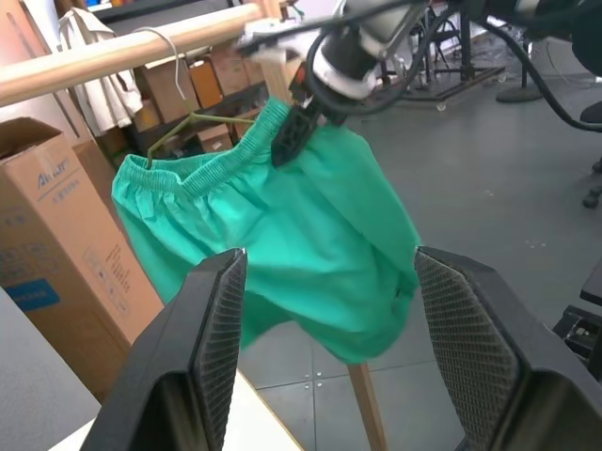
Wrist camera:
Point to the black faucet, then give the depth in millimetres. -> not in the image
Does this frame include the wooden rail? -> yes
